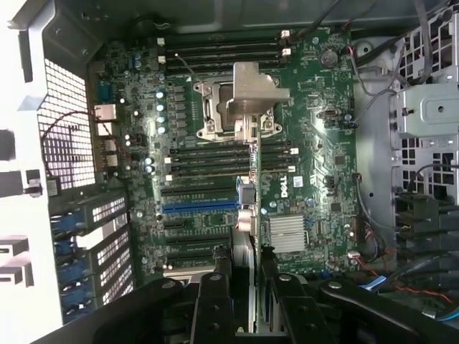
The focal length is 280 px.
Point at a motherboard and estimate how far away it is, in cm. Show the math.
Pixel: (183, 160)
Endpoints: (103, 163), (354, 146)
Size in the image = √((354 - 103)² + (163 - 146)²) = 252 px
Actual size ≈ 30.3 cm
Distance from the camera = focal length · actual size / size in the image = 280 · 30.3 / 252 = 33.7 cm
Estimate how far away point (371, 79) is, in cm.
35.7
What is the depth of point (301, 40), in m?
0.34
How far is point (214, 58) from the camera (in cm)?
33.5
